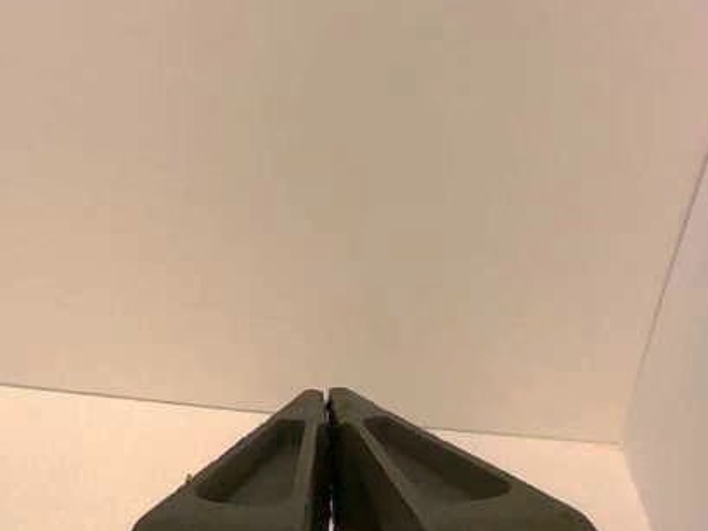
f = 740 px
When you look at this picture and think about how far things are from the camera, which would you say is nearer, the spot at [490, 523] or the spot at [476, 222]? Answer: the spot at [490, 523]
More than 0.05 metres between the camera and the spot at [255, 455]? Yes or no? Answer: yes
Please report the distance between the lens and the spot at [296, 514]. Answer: 0.084 metres
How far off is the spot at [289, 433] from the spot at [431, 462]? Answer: 0.024 metres
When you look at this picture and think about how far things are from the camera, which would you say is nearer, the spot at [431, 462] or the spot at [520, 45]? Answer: the spot at [431, 462]
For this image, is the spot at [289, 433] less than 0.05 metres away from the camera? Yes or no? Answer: no
